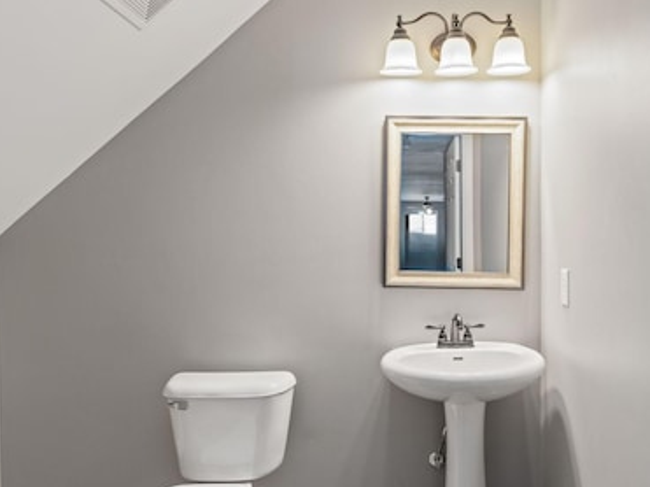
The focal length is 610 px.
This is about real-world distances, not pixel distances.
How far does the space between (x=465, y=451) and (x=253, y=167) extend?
1.35 metres

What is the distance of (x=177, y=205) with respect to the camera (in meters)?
2.51

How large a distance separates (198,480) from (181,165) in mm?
1212

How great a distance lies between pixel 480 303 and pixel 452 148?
2.09ft

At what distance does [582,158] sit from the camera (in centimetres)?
177

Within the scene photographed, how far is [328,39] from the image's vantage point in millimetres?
2442

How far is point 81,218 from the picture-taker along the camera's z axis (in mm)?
2549

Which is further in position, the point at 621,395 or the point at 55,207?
the point at 55,207

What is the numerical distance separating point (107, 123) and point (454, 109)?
1345 millimetres

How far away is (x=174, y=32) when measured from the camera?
7.35 feet

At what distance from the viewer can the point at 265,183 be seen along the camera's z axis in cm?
247

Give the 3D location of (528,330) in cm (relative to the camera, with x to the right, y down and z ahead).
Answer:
(82, 35, 235)

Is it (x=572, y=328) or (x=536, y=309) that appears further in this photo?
(x=536, y=309)

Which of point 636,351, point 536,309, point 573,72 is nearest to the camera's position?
point 636,351

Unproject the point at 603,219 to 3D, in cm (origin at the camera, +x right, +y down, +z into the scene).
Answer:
(76, -6, 157)

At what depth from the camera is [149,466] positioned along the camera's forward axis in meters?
2.55

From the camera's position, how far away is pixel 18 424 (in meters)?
2.63

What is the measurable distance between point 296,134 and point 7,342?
1.44 m

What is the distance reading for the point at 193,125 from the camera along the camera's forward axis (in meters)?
2.50

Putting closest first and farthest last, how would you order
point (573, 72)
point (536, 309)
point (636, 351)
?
point (636, 351) < point (573, 72) < point (536, 309)

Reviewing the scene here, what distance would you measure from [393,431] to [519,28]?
1699mm

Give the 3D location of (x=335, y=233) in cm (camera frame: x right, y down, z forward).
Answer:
(5, -4, 244)
